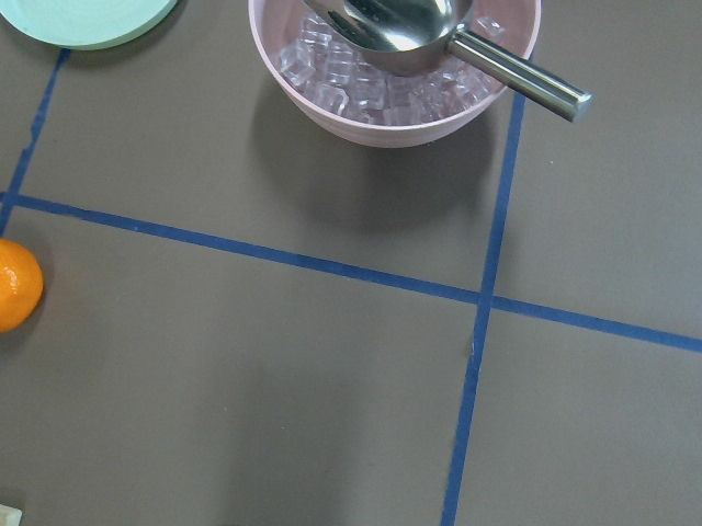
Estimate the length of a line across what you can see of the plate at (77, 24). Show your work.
True size ~ 12.7 cm
Edges: (11, 25), (156, 25)
Apparent size = 156 - 11 = 145 px
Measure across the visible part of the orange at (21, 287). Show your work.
True size ~ 5.9 cm
Edges: (21, 246), (21, 322)
Apparent size = 322 - 246 = 76 px
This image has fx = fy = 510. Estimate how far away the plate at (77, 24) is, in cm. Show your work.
Depth = focal length * true size / apparent size = 510 * 12.7 / 145 = 44.7 cm
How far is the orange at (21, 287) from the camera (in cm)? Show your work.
Depth = focal length * true size / apparent size = 510 * 5.9 / 76 = 39.6 cm
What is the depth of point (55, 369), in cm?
39.5
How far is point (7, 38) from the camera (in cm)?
45.5
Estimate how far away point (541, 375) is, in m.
0.384
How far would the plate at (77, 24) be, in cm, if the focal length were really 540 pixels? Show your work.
Depth = focal length * true size / apparent size = 540 * 12.7 / 145 = 47.3 cm
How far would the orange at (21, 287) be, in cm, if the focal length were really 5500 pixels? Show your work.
Depth = focal length * true size / apparent size = 5500 * 5.9 / 76 = 427.0 cm
